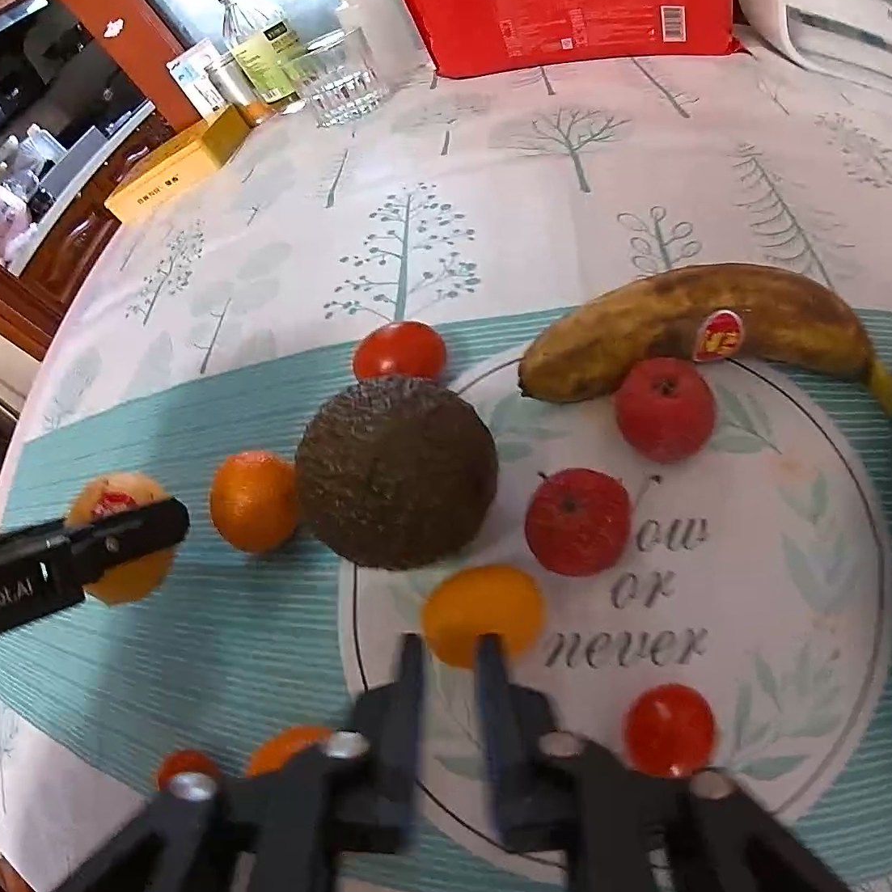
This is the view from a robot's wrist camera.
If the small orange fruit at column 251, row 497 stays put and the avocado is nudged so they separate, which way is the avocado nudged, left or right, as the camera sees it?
right
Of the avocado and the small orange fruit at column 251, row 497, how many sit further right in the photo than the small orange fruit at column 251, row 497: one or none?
one
